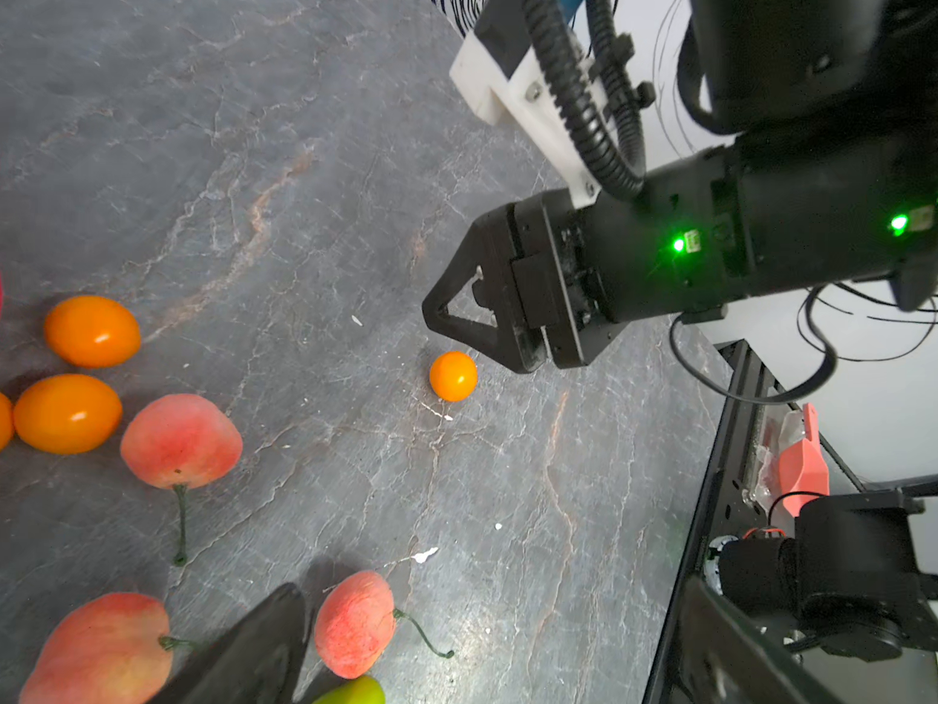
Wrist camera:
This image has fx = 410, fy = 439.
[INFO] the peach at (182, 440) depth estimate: 17.5 cm.
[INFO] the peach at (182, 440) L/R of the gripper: Left.
